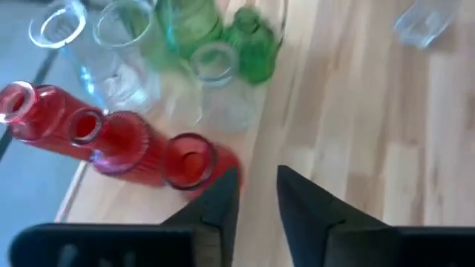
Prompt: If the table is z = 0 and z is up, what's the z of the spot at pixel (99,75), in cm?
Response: Roughly 12.8 cm.

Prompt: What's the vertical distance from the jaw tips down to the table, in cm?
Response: Roughly 20.2 cm.

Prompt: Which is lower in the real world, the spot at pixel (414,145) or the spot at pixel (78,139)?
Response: The spot at pixel (414,145).

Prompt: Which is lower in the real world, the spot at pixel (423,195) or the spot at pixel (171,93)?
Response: The spot at pixel (423,195).

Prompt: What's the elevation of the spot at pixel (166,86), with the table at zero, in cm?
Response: Roughly 4.8 cm.

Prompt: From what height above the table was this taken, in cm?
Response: Roughly 31.2 cm.

